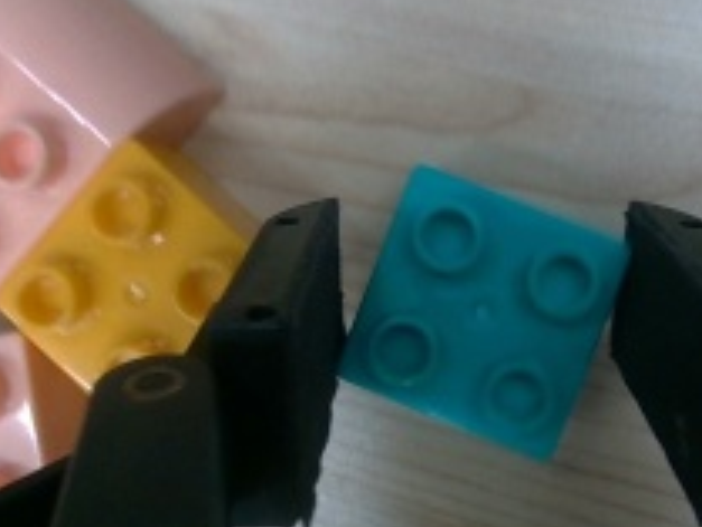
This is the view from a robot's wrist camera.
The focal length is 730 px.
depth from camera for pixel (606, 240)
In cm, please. roughly 8 cm
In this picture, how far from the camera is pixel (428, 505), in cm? roughly 12 cm
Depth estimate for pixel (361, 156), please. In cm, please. roughly 12 cm
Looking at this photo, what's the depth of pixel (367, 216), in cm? roughly 12 cm
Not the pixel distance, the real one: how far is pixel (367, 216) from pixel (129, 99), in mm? roughly 40 mm
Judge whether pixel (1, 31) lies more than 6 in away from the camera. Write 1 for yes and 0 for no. 0
